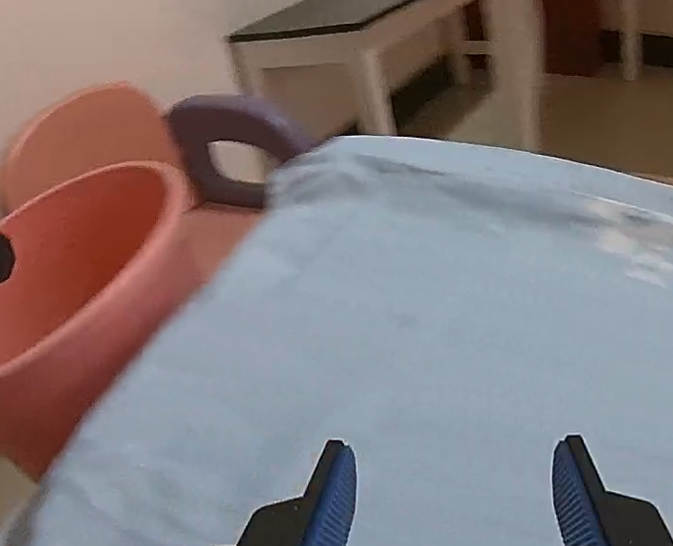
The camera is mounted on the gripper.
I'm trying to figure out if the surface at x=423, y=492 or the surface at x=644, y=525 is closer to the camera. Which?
The surface at x=644, y=525.
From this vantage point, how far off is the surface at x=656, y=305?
8.9 inches.
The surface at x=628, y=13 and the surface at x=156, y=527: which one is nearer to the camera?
The surface at x=156, y=527.
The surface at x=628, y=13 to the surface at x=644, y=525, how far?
69.6 inches.
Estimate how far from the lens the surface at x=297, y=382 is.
9.8 inches.
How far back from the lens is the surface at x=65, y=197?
17.0 inches.
